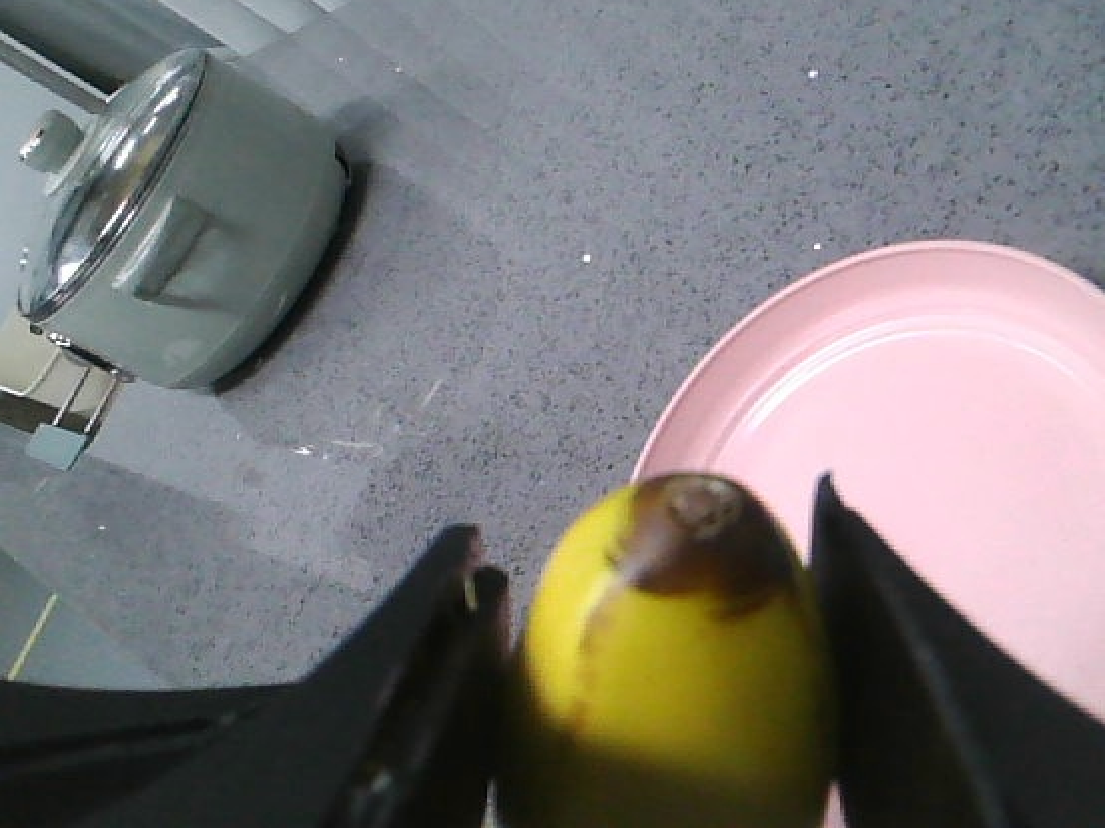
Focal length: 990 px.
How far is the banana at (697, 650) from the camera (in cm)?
8.3
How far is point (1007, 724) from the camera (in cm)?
7.0
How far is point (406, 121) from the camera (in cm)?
79.0
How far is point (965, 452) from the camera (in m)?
0.307
